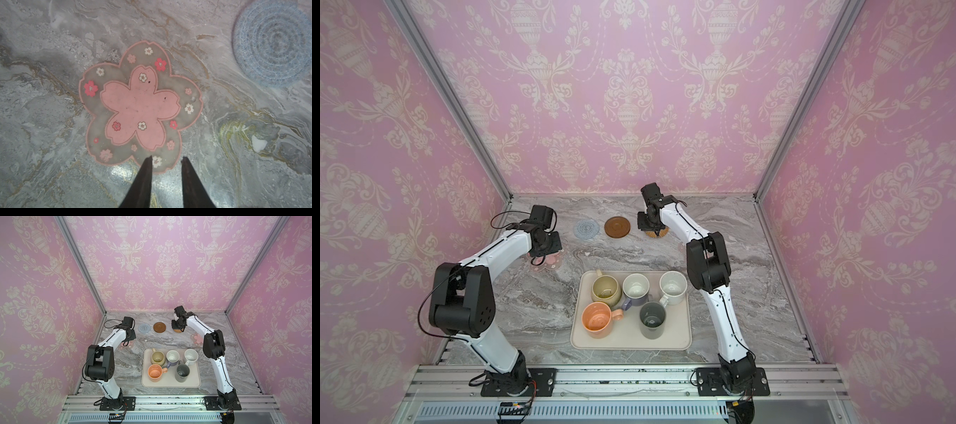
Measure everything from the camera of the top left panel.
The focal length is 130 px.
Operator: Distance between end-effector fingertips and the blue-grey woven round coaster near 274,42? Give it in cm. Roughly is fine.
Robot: 19 centimetres from the fingertips.
